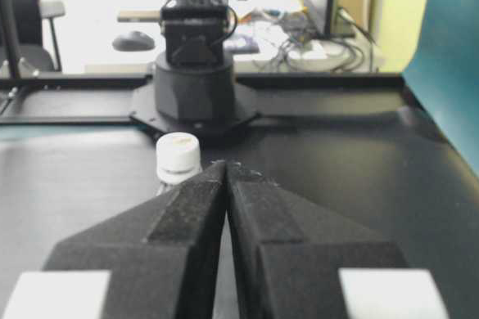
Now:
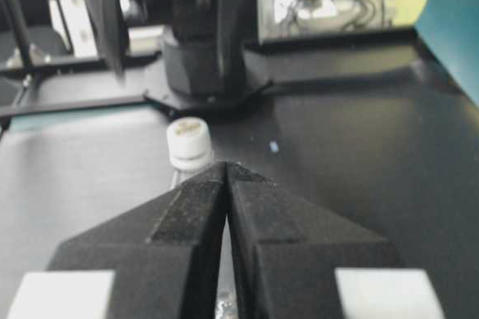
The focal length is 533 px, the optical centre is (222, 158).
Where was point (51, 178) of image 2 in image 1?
[29, 189]
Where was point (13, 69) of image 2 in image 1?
[0, 79]
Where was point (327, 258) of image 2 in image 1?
on the gripper
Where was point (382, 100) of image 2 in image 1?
[368, 141]
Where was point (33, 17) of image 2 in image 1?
[24, 35]
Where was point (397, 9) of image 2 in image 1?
[384, 58]
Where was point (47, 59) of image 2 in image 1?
[36, 73]
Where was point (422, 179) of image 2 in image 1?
[404, 220]
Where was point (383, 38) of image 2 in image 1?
[371, 83]
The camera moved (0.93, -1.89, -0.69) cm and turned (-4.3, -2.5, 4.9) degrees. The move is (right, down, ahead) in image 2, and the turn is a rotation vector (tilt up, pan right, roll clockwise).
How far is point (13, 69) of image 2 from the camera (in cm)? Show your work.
In image 1: (0, 79)
Lens distortion: small
With the camera's turn undone = (0, 79) rotated by (4.3, 2.5, -4.9) degrees = (17, 58)
Shift in y = 58 - 69 = -11 px
Pixels from centre = 58 - 158 = -100 px
Depth = (focal length · move down - pixels from centre · move ahead) / shift = (533 · (-1.89) - (-100) · (-0.69)) / (-11) = (-1007.37 - 69) / (-11) = -1076.37 / (-11) = 97.9 cm
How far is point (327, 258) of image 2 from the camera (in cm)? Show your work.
In image 1: it moves with the camera, so can't triangulate
Estimated depth ≈ 8.3 cm
